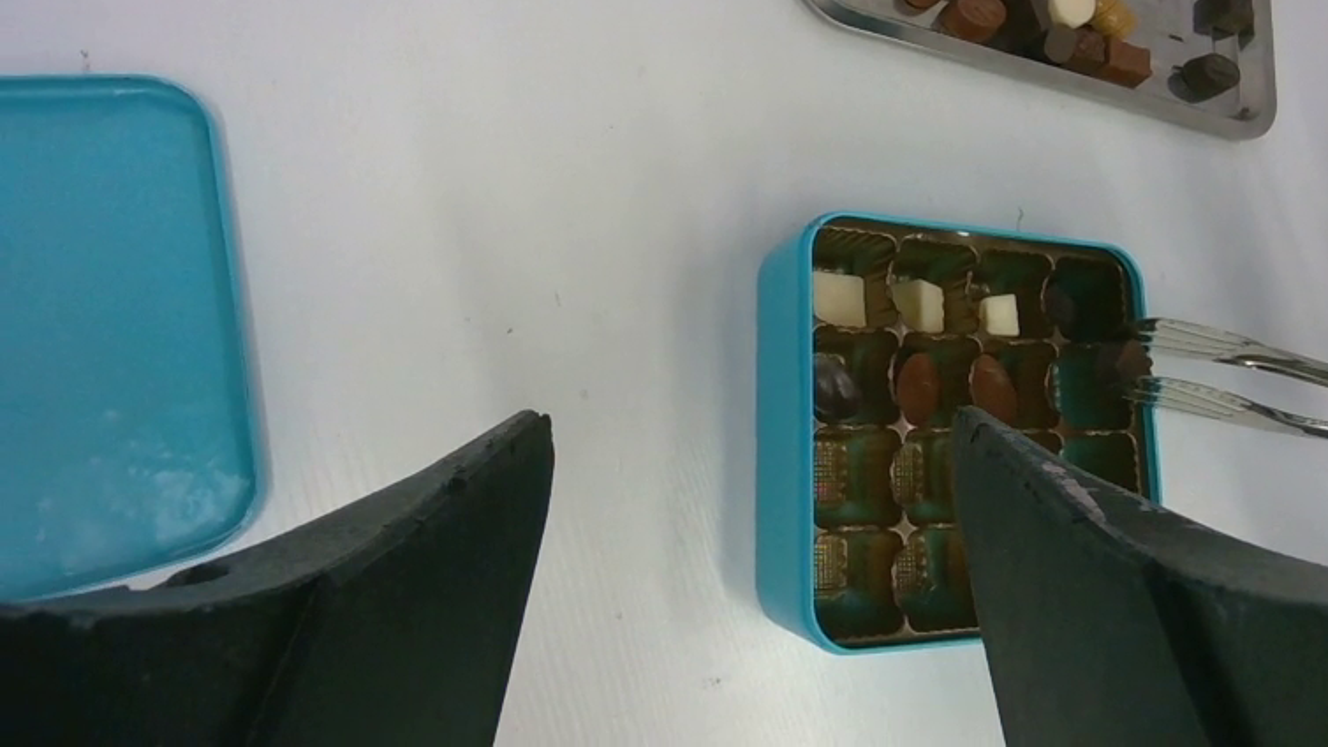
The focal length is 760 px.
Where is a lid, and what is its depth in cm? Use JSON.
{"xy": [127, 407], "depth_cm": 28.0}
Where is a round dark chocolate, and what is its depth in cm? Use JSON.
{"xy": [837, 393], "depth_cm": 35.3}
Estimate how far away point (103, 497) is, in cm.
27.3
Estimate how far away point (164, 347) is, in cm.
28.6
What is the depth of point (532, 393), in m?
0.33
